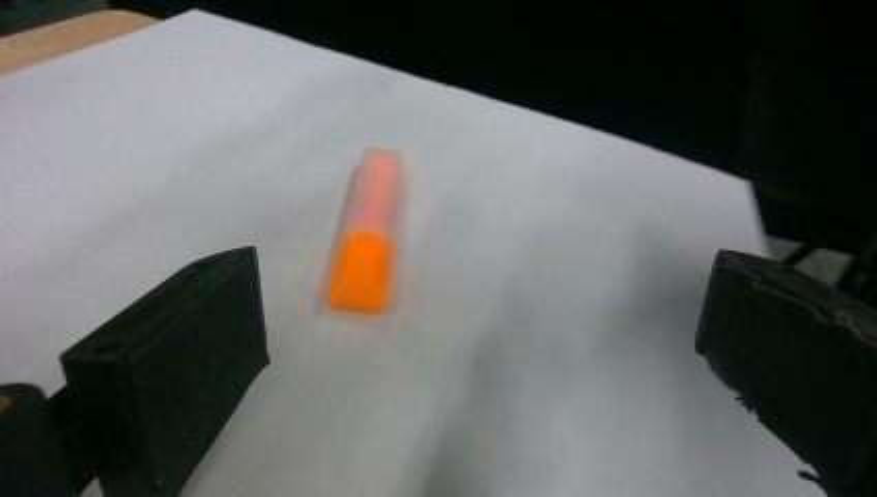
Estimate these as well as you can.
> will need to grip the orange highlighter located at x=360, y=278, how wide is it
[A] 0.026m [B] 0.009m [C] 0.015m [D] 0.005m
A
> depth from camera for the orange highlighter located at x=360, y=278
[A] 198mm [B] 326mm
A
